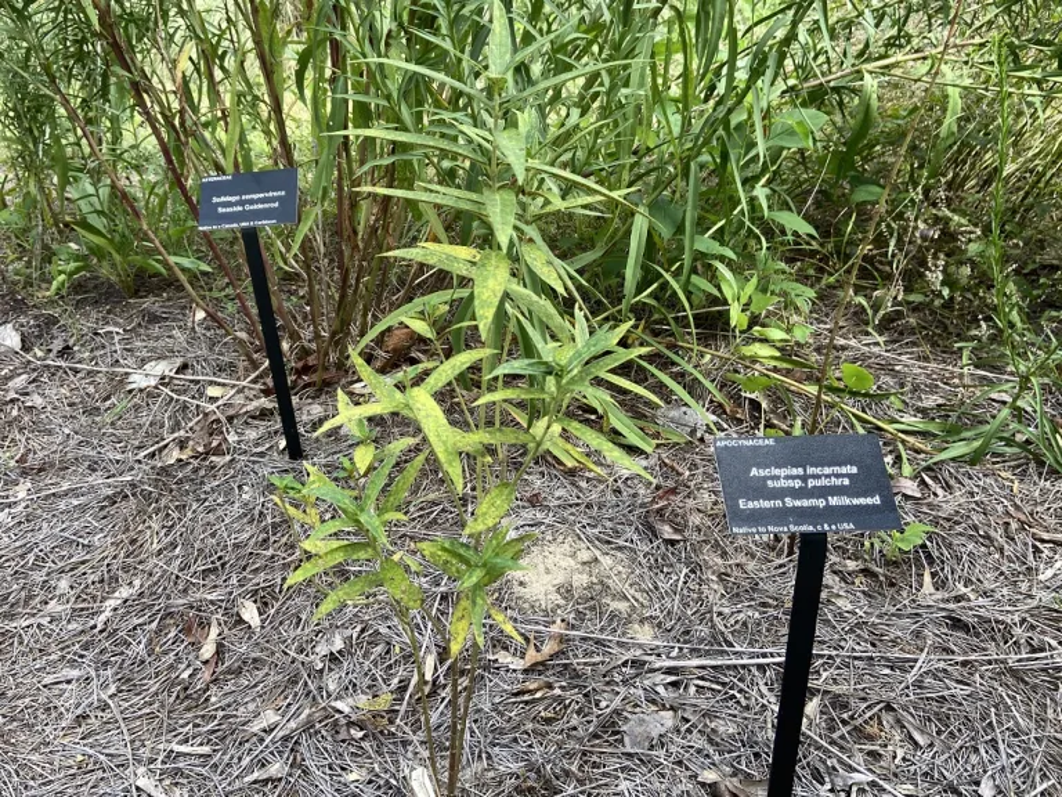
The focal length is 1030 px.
viewer distance to the black plant label sign seen at (805, 484) (feet) = 2.7
viewer distance to the green leaf seen at (414, 141) (feet) = 2.9
viewer distance to the black metal stake seen at (273, 341) (feet) = 4.3
viewer distance to the yellowing leaf seen at (439, 435) (feet) = 2.6
